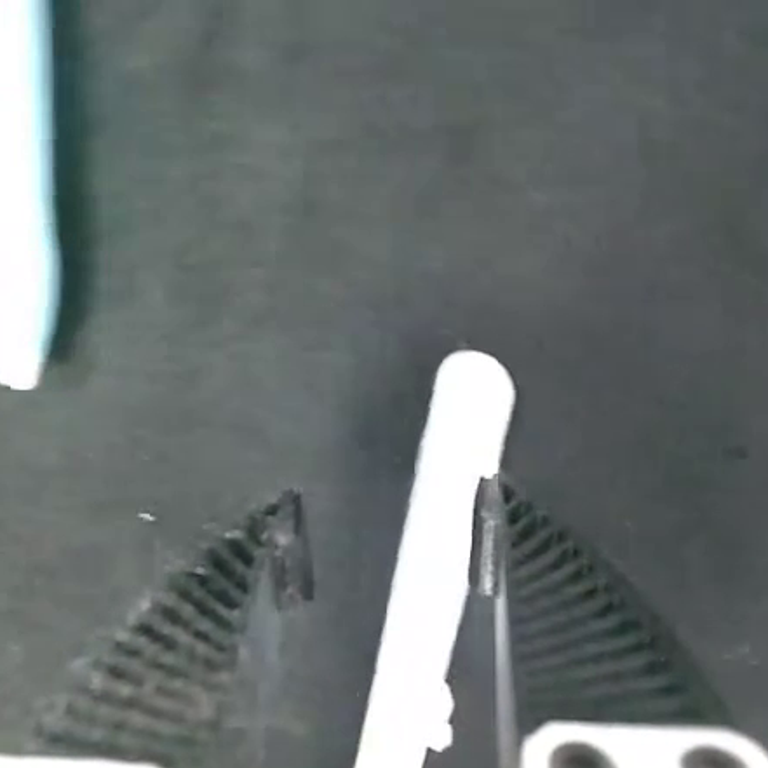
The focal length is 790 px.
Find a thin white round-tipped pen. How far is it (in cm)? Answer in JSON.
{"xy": [474, 390], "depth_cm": 13.3}
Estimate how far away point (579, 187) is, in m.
0.12
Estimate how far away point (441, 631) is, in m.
0.15
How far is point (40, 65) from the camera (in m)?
0.11
